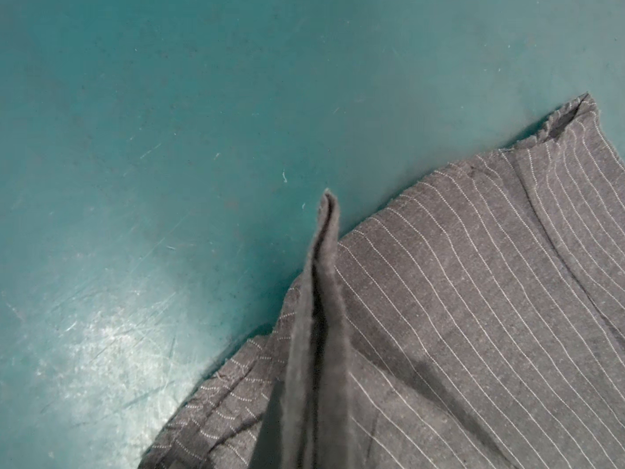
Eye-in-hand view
Input: please estimate depth for the point at (496, 368)
Output: 173 millimeters.
Input: The point at (609, 360): less than 110 millimeters from camera? (yes/no)
Output: No.
Input: How far would I have to move to get from the point at (496, 368) to the point at (147, 142) in a straight line?
Output: 222 millimeters.
Input: Give the depth of the point at (426, 255) relative to the camera.
Output: 169 millimeters.
Input: Identify the one closer to the camera: the point at (147, 142) or the point at (499, 302).
Output: The point at (147, 142).
